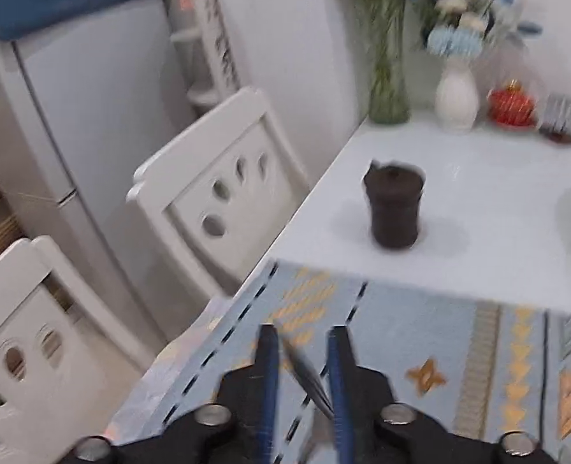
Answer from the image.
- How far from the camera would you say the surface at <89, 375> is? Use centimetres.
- Approximately 48.5 cm.
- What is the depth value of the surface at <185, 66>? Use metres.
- Approximately 1.082 m.
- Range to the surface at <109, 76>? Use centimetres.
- Approximately 87.7 cm.
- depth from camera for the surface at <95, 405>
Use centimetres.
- Approximately 48.0 cm.
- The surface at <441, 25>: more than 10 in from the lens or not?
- Yes.
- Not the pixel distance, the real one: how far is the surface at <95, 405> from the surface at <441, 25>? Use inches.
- Approximately 35.2 in.
